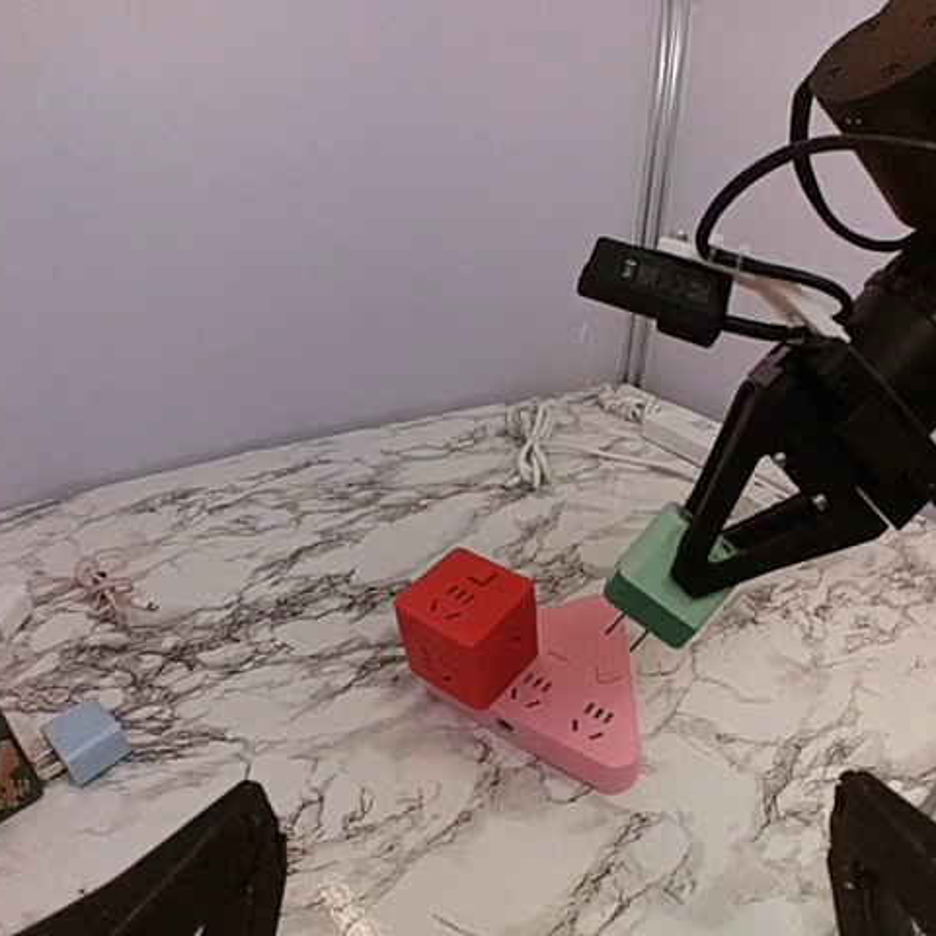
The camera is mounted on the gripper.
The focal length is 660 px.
1. In a 180-degree rotated copy of this photo, is the gripper to the left of the red cube socket?
a: yes
b: no
a
2. As seen from the camera, a string stretched from the gripper to the red cube socket would run in which direction, right or left?
a: left
b: right
a
